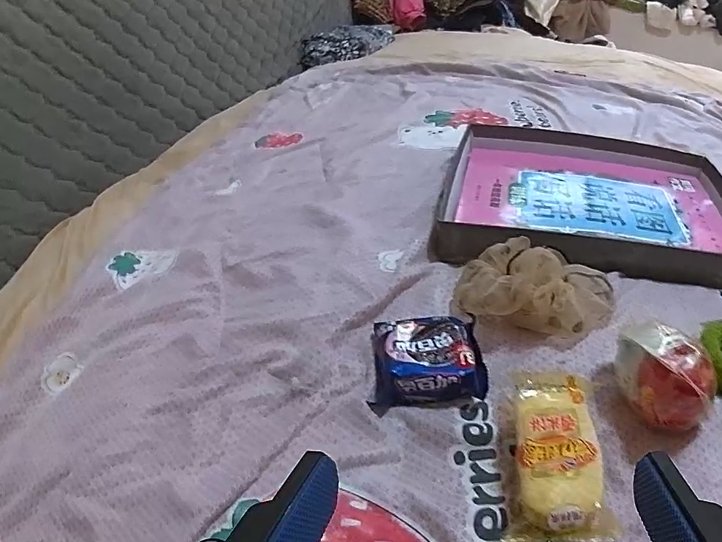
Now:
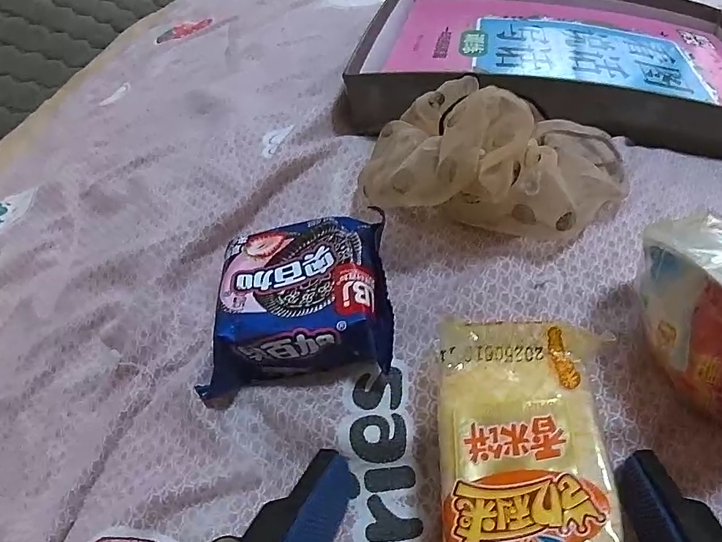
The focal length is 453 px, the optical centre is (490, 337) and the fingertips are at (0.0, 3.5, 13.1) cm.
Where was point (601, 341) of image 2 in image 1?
[594, 386]
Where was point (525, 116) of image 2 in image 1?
[557, 265]
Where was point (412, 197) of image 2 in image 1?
[492, 309]
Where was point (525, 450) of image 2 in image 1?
[557, 427]
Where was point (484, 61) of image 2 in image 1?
[526, 211]
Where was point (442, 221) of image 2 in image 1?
[506, 324]
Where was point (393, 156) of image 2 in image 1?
[481, 284]
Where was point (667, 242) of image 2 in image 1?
[629, 337]
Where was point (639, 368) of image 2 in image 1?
[615, 404]
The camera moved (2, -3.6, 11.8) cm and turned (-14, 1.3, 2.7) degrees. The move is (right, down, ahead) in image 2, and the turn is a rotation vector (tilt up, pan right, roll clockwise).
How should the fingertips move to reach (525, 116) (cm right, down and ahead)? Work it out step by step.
Same point in image 1: (557, 265)
Lens distortion: too large to triangulate
Depth by eye ~ 14.6 cm
Right of the camera ~ 1.2 cm
Down from the camera ~ -7.8 cm
From the fingertips = (right, down, depth) - fingertips = (1.2, -7.8, 14.6) - (0.0, 3.5, 13.1) = (1.2, -11.3, 1.5) cm
Would the fingertips close on that exact spot? no
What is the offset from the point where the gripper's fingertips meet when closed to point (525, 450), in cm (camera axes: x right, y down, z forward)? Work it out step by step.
Same point in image 1: (557, 427)
Lens distortion: small
Without the rotation = (557, 427) rotated by (14, -1.3, -2.7) degrees = (547, 312)
Shift in y = 312 - 450 = -138 px
Pixels from centre = 312 - 337 = -25 px
Depth = (focal length * move down - pixels from centre * move ahead) / shift = (453 * (-3.6) - (-25) * 11.8) / (-138) = (-1630.8 - (-295)) / (-138) = -1335.8 / (-138) = 9.7 cm
Right of the camera = (x - centre x) * depth / focal length = (525 - 490) * 9.7 / 453 = 0.7 cm
Down from the camera = (y - centre y) * depth / focal length = (450 - 337) * 9.7 / 453 = 2.4 cm
From the fingertips = (right, down, depth) - fingertips = (0.7, 2.4, 9.7) - (0.0, 3.5, 13.1) = (0.7, -1.1, -3.4) cm
Would the fingertips close on that exact spot? no
